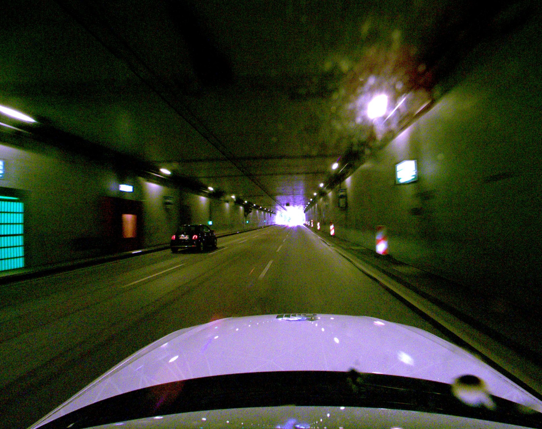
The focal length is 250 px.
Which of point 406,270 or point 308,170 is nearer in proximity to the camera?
point 406,270

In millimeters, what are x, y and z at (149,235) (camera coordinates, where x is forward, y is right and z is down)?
(15997, -7355, 1255)

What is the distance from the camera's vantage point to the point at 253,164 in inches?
628

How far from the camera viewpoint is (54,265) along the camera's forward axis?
9.70m

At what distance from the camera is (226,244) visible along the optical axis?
1743cm

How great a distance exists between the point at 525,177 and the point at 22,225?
1326 cm

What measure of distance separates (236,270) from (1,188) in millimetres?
7651

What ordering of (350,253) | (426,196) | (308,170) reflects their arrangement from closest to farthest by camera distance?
(426,196) → (350,253) → (308,170)

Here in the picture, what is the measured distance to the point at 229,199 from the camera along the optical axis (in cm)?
3496

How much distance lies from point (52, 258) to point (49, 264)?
26 centimetres

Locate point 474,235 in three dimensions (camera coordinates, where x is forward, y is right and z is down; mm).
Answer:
(4453, 3928, 392)

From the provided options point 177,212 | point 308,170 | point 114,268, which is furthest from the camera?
point 177,212

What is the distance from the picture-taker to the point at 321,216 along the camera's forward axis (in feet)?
111

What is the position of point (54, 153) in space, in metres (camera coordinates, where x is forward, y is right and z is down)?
(10.31, -8.15, -2.27)

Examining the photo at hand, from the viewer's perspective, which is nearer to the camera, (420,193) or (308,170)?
(420,193)

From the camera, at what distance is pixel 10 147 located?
889cm

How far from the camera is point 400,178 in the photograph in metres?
7.67

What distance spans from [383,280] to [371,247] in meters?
5.37

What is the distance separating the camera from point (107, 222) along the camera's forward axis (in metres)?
12.4

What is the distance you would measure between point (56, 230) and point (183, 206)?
10.4 m

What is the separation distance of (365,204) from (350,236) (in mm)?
4047

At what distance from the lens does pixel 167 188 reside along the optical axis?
61.0 feet
